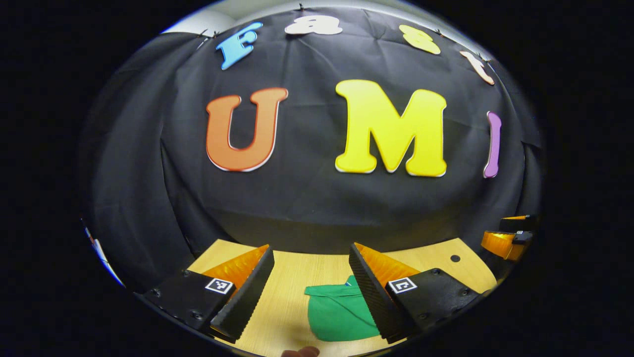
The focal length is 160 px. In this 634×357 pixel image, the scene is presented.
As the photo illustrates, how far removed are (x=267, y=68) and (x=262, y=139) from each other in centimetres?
26.3

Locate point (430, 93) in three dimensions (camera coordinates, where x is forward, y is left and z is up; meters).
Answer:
(0.294, -0.330, 0.288)

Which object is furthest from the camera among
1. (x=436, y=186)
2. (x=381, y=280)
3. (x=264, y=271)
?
(x=436, y=186)

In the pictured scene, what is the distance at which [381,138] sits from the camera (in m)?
0.361

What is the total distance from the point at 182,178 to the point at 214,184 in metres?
0.174

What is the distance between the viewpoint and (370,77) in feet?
1.018

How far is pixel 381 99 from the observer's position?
1.084 feet

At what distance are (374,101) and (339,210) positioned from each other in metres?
0.344

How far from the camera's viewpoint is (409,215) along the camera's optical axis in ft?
1.359

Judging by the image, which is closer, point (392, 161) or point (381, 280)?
point (381, 280)

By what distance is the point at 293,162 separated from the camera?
15.60 inches

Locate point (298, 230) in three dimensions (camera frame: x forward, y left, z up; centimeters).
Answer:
(45.2, 4.9, -16.7)

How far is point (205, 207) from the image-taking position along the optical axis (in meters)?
0.450

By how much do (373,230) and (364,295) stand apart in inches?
15.56

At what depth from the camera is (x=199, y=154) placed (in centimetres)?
41.4

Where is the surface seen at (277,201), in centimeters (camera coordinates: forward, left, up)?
(42.4, 10.5, -6.0)

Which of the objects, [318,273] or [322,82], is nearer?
[322,82]

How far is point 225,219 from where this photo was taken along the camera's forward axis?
45.8 centimetres

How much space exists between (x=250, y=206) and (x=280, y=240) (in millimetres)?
160

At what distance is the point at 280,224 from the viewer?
1.470 feet

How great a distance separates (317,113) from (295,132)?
7.7 cm

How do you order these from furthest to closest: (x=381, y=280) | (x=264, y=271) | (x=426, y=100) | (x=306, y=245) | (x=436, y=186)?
(x=306, y=245) → (x=436, y=186) → (x=426, y=100) → (x=264, y=271) → (x=381, y=280)

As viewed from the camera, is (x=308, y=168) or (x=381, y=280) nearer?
(x=381, y=280)
